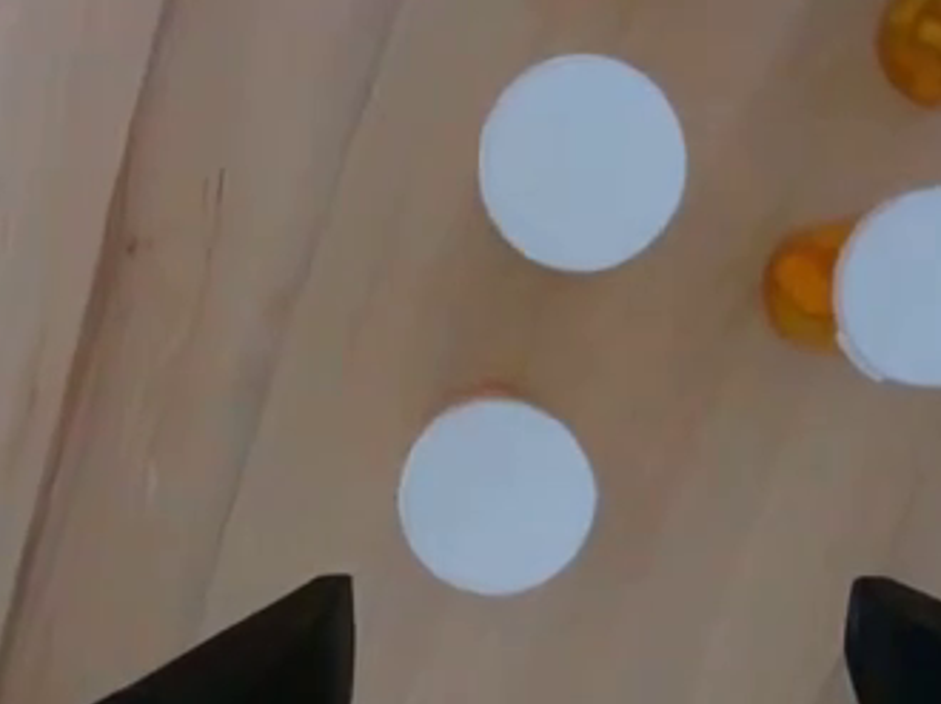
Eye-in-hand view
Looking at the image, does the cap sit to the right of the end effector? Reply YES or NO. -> NO
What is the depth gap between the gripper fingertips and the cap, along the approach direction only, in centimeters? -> 10.0
